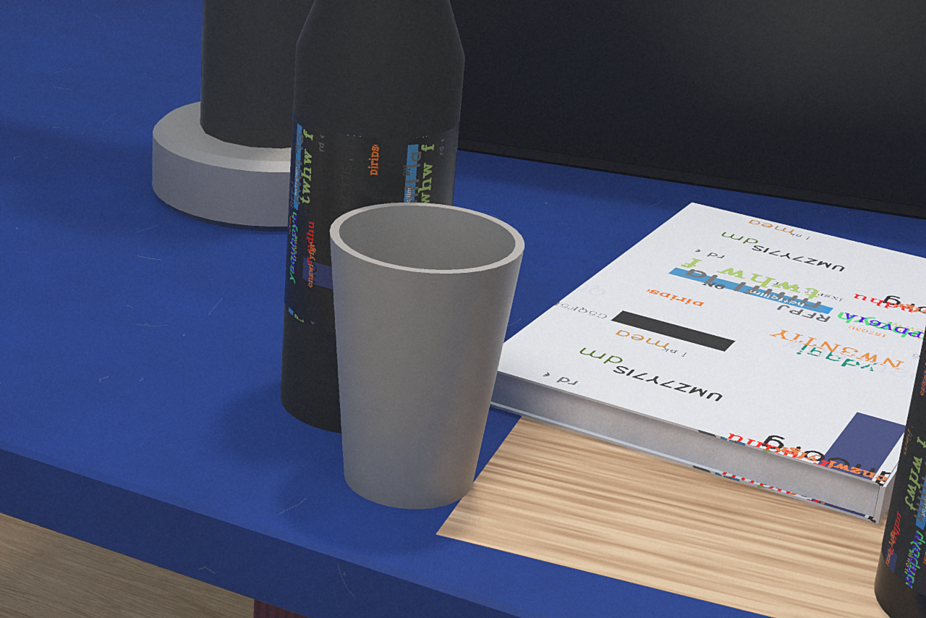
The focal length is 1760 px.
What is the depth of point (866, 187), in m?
0.93
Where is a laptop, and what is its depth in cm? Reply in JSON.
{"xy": [707, 93], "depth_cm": 91.6}
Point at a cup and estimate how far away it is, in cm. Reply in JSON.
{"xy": [418, 344], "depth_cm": 57.2}
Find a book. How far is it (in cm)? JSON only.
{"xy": [736, 357], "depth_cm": 70.6}
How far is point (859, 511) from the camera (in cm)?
62.6
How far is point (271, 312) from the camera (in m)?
0.75
